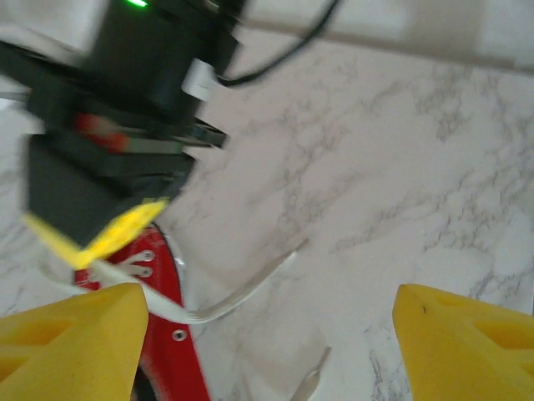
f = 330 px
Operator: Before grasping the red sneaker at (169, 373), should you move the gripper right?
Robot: No
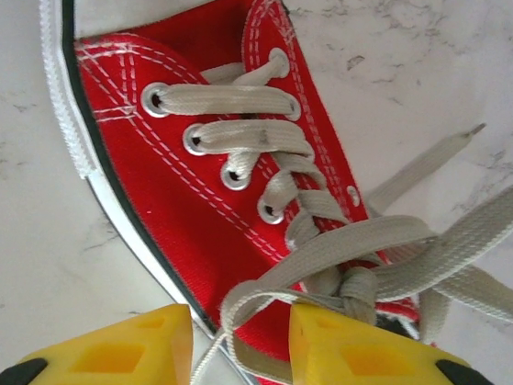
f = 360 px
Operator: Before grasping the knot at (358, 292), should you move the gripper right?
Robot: Yes
